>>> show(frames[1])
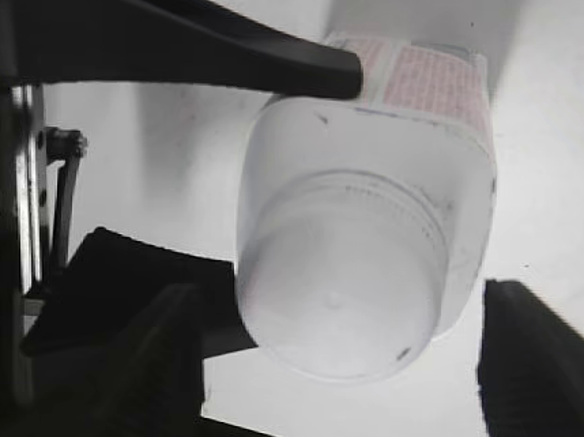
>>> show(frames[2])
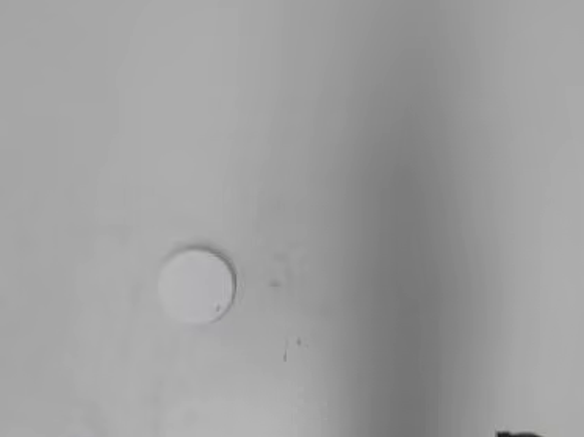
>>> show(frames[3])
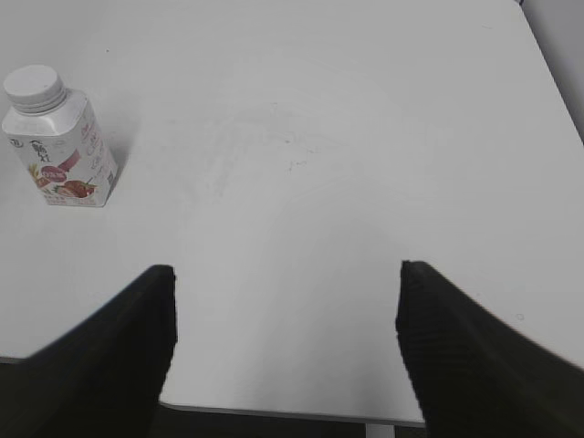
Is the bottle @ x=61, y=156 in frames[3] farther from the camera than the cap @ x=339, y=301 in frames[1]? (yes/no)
Yes
